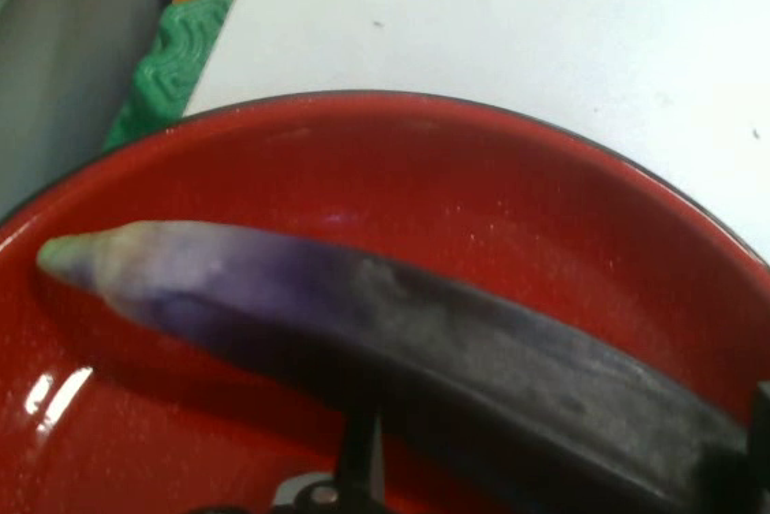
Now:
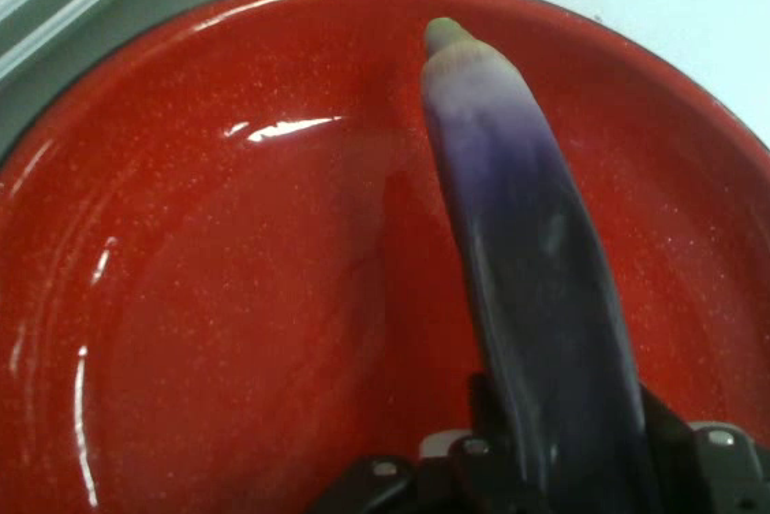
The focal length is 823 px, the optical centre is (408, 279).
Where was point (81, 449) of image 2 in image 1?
out of view
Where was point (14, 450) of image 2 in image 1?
out of view
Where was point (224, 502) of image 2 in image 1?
out of view
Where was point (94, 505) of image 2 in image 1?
out of view
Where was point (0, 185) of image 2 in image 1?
out of view
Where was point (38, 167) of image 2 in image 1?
out of view
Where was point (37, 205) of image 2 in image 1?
out of view
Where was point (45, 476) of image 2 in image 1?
out of view
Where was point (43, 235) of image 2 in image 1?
out of view
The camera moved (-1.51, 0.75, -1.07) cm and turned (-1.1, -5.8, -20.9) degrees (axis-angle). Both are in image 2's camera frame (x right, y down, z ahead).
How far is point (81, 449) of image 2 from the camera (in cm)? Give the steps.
Same point in image 1: out of view, so can't triangulate
Estimated depth ≈ 20.3 cm
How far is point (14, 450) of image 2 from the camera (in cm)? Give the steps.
Same point in image 1: out of view, so can't triangulate
Estimated depth ≈ 19.1 cm
